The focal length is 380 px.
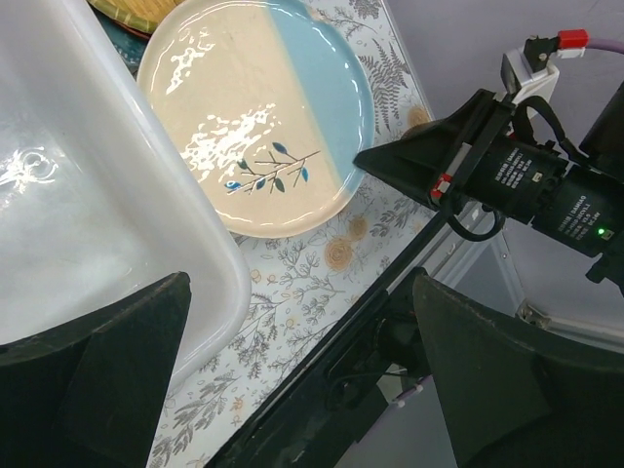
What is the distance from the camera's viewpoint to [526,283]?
2.181 ft

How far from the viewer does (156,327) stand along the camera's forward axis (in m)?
0.118

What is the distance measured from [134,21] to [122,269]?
19.3 cm

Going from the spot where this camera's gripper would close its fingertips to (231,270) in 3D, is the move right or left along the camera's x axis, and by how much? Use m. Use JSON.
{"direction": "left", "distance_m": 0.044}

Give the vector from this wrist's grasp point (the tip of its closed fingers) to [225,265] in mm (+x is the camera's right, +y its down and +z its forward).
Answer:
(-47, -1, 87)

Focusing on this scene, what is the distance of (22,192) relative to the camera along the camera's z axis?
0.910ft

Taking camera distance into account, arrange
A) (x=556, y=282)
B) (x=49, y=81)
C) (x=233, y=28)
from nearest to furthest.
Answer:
1. (x=49, y=81)
2. (x=233, y=28)
3. (x=556, y=282)

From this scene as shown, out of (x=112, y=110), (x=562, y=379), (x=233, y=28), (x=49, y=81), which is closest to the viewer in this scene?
(x=562, y=379)

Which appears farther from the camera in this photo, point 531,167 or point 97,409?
point 531,167

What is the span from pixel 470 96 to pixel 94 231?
46.6 cm

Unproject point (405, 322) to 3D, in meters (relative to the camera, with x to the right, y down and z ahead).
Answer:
(0.121, 0.101, 0.457)

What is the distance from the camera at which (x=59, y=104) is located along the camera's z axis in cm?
25.2

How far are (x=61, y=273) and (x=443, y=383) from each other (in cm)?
29.0

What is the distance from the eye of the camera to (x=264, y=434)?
0.402 m

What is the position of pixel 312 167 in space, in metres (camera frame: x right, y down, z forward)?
(0.008, -0.065, 0.357)

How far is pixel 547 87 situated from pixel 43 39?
352mm

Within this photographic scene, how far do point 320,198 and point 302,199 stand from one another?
1.8 centimetres

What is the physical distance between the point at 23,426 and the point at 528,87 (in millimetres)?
356

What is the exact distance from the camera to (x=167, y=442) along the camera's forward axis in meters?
0.346

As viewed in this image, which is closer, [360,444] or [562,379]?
[562,379]

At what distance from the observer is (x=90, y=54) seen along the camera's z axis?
0.192 m

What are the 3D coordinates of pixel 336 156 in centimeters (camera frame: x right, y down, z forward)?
(3.1, -7.7, 36.5)

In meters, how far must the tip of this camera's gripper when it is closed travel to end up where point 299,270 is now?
0.267

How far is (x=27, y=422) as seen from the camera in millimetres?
64

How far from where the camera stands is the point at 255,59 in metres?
0.324

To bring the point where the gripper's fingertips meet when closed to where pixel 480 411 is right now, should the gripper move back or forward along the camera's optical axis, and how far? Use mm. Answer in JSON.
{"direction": "back", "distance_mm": 56}

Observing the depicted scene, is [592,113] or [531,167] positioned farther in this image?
[592,113]
